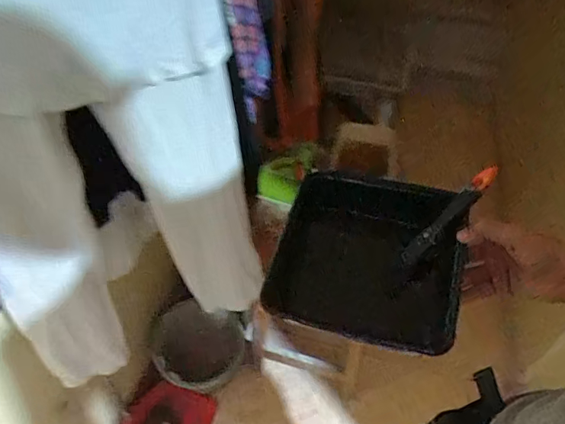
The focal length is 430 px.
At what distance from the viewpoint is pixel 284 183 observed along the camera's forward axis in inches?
45.22

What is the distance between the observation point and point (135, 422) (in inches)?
53.69

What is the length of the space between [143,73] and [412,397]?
4.595 ft

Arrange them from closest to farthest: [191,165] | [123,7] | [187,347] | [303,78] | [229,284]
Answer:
[123,7], [191,165], [229,284], [303,78], [187,347]

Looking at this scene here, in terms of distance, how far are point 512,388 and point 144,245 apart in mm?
1225

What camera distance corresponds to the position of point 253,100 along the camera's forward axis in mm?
840

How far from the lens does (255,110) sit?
0.87 metres

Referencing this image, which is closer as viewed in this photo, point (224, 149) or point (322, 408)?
point (224, 149)

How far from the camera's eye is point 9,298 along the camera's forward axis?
2.375 ft

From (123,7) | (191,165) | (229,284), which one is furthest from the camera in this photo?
(229,284)

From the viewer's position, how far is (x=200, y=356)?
59.45 inches

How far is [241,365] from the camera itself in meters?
1.53

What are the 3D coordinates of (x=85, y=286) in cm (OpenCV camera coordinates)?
(-37.6, 14.2, 82.6)

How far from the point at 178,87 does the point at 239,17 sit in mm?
166

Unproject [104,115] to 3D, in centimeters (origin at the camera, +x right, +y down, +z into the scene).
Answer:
(-25.1, -13.6, 61.3)

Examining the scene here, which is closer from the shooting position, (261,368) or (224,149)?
(224,149)

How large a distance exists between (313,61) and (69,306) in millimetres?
866

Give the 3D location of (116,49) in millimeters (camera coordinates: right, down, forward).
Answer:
(-197, -193, 513)

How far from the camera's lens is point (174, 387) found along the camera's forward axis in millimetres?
1438

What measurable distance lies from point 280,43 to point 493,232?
2.153ft

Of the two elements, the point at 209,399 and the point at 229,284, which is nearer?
the point at 229,284

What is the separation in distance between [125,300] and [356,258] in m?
0.59

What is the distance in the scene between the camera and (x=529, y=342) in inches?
55.43
